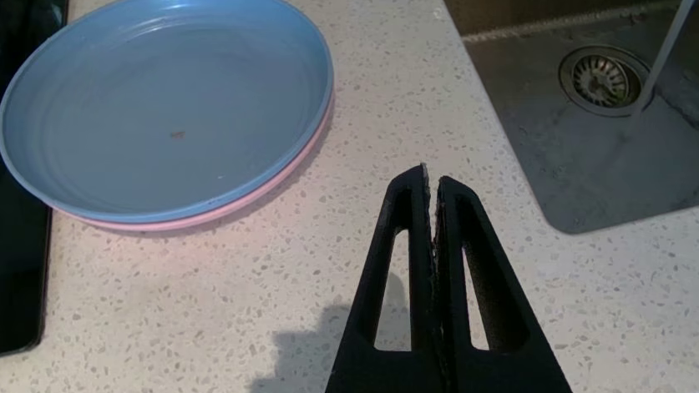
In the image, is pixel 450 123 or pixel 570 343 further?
pixel 450 123

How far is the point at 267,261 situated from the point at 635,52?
1.999ft

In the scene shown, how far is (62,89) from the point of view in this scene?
0.352m

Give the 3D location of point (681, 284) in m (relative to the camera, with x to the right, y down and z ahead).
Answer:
(0.178, 0.047, 0.281)

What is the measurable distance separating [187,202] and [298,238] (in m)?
0.064

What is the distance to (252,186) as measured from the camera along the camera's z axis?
0.949 feet

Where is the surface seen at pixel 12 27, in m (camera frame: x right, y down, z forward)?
(-0.240, -0.121, 0.402)

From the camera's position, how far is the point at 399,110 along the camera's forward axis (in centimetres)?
35.7

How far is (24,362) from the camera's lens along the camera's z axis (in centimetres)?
28.3

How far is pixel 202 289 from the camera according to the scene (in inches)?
11.59

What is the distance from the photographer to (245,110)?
0.341m

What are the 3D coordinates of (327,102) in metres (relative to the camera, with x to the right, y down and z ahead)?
(-0.012, -0.053, 0.313)

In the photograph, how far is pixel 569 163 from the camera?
608mm

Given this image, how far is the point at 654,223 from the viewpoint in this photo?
302 mm

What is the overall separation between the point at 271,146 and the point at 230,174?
2.9cm

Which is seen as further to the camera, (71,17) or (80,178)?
(71,17)

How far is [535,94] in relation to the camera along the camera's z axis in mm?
662

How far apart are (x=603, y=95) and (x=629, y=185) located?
5.16 inches

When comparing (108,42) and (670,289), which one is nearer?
(670,289)

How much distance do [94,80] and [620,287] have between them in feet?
1.118

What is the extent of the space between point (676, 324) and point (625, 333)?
0.091ft
